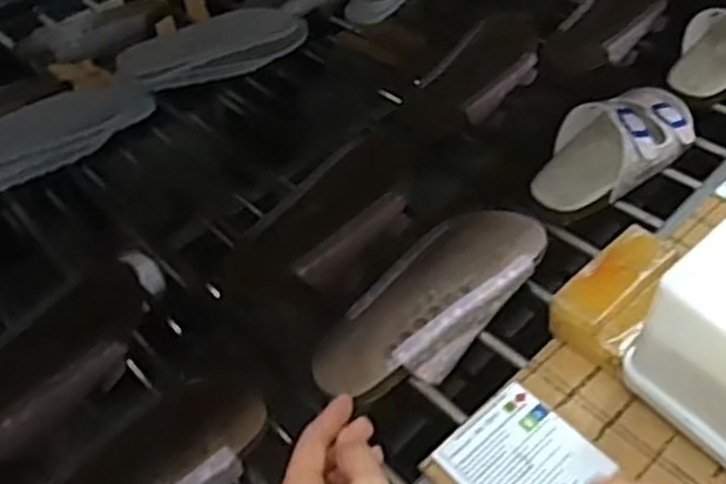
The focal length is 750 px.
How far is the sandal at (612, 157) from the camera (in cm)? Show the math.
Endpoints: (533, 198), (682, 99)
Physical span ~ 16.2 cm
Span in pixels = sqrt((682 - 533)**2 + (198 - 99)**2) = 179 px
Depth = focal length * physical span / span in pixels = 750 * 16.2 / 179 = 67.9 cm
